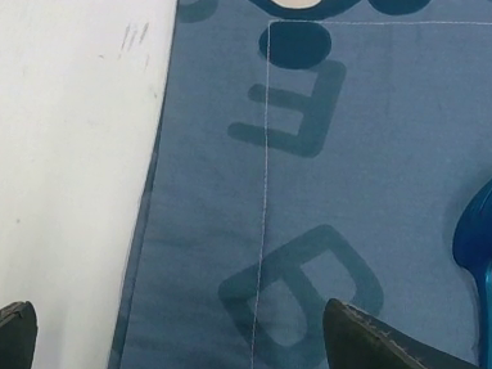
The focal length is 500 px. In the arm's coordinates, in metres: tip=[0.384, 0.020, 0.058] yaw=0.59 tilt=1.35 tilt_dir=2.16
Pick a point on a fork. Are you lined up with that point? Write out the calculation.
Fork: at (479, 237)
Where the gripper would land if lowered straight down: (179, 349)
Offset right in the picture ≈ 0.114 m
Offset up in the picture ≈ 0.041 m
Picture right, in the arm's axes = (cos(yaw), sin(yaw)) = (cos(0.59), sin(0.59)) = (0.831, 0.556)
Picture up, in the arm's axes = (-sin(yaw), cos(yaw)) = (-0.556, 0.831)
Move = offset right * picture right + offset up * picture up = 0.114 * (0.831, 0.556) + 0.041 * (-0.556, 0.831) = (0.072, 0.097) m
Target = tip + move = (0.384, 0.020) + (0.072, 0.097) = (0.456, 0.117) m
Distance to move = sqrt(0.072^2 + 0.097^2) = 0.121 m
Lined up (within 0.02 m)? 0.121 >= 0.02, so no
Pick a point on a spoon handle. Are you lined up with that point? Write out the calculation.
Spoon handle: at (484, 275)
Where the gripper would land if lowered straight down: (179, 349)
Offset right in the picture ≈ 0.113 m
Offset up in the picture ≈ 0.025 m
Picture right, in the arm's axes = (cos(yaw), sin(yaw)) = (cos(0.59), sin(0.59)) = (0.831, 0.556)
Picture up, in the arm's axes = (-sin(yaw), cos(yaw)) = (-0.556, 0.831)
Move = offset right * picture right + offset up * picture up = 0.113 * (0.831, 0.556) + 0.025 * (-0.556, 0.831) = (0.080, 0.084) m
Target = tip + move = (0.384, 0.020) + (0.080, 0.084) = (0.464, 0.104) m
Distance to move = sqrt(0.080^2 + 0.084^2) = 0.116 m
Lined up (within 0.02 m)? 0.116 >= 0.02, so no
